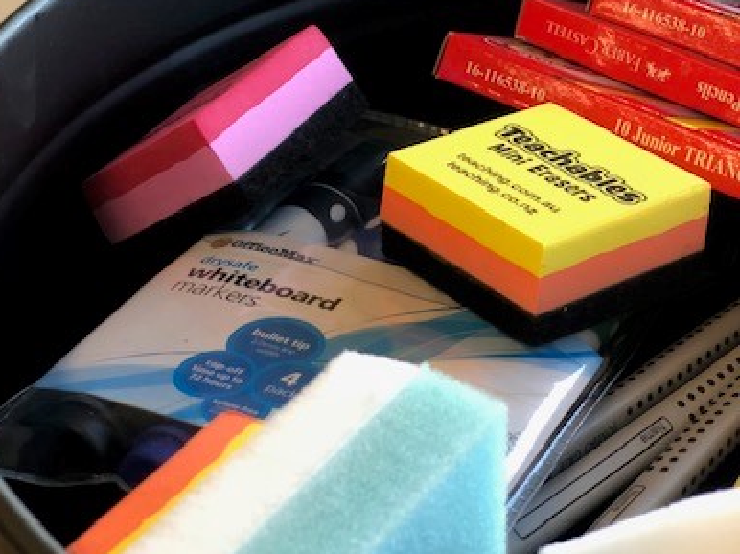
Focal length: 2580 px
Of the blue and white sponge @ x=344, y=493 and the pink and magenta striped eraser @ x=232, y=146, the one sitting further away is the pink and magenta striped eraser.
